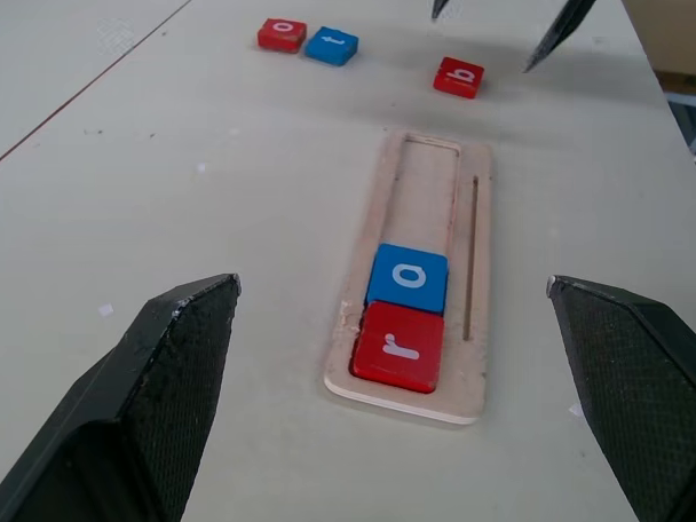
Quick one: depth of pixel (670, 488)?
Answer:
6.4 centimeters
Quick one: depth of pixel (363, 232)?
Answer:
21.3 centimeters
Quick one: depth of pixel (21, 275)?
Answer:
18.6 centimeters
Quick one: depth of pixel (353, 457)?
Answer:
15.2 centimeters
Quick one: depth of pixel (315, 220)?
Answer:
21.9 centimeters
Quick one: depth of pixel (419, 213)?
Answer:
22.5 centimeters
